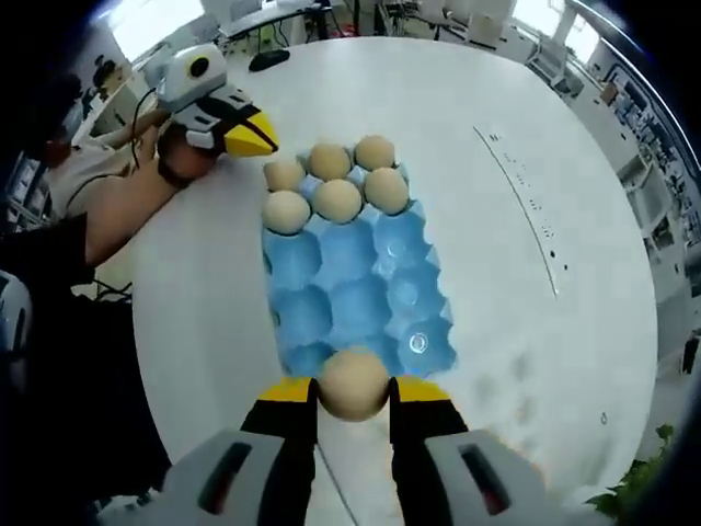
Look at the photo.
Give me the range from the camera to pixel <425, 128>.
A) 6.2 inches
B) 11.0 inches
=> B) 11.0 inches
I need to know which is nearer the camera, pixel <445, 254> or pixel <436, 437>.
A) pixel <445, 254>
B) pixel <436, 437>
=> B) pixel <436, 437>
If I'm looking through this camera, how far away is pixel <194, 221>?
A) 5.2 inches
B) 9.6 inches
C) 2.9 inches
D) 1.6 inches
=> B) 9.6 inches
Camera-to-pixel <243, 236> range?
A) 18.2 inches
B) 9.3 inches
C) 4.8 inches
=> B) 9.3 inches
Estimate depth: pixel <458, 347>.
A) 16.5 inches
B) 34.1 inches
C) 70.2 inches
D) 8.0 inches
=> D) 8.0 inches
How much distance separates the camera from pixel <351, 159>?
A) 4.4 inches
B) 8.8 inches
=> B) 8.8 inches
